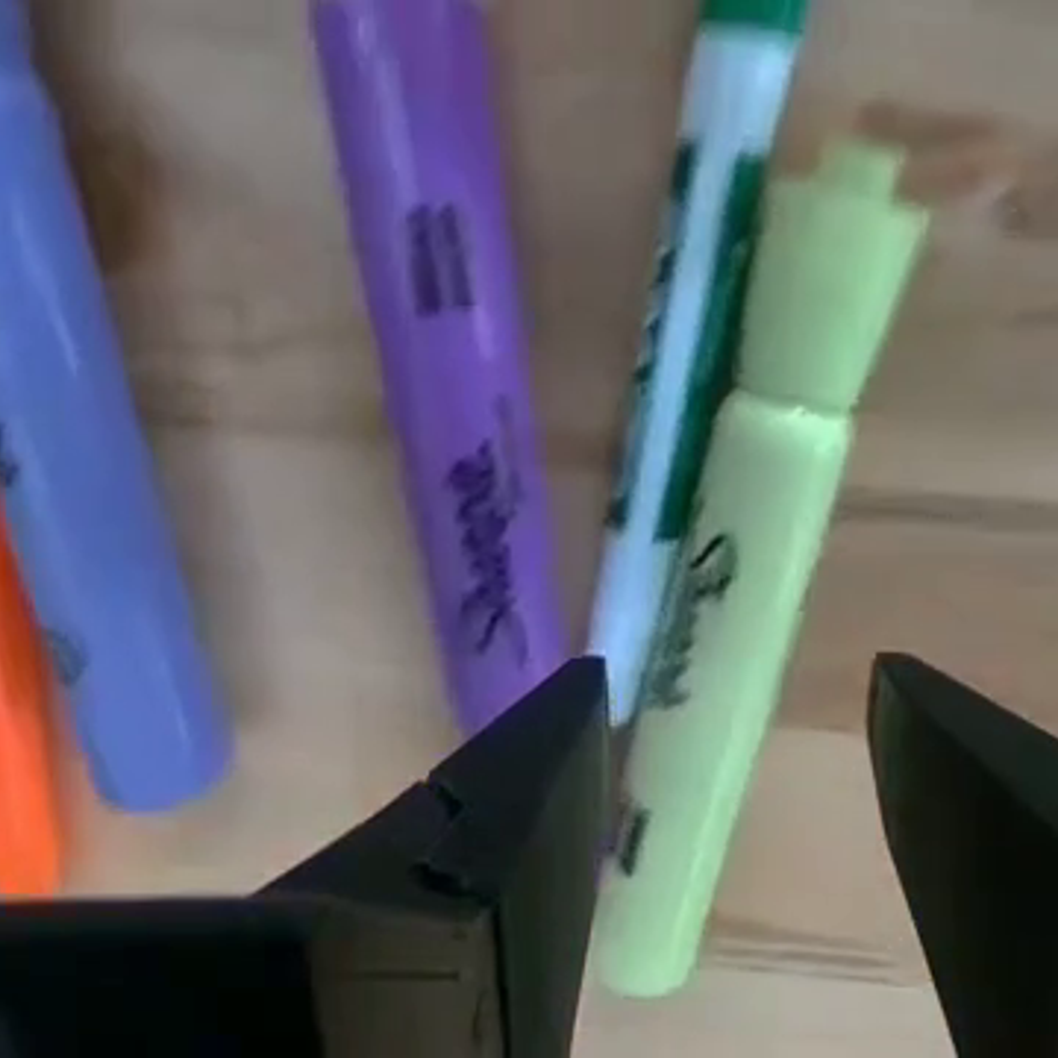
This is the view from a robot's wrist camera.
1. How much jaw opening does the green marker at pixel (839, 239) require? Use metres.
0.016 metres
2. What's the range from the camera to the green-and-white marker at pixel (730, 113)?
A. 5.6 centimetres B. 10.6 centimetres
B
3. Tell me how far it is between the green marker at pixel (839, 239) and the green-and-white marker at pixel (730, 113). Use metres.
0.018 metres
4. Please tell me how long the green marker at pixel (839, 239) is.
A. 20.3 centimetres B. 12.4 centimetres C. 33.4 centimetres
B
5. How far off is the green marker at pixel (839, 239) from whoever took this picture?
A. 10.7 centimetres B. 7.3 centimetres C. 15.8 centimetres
A
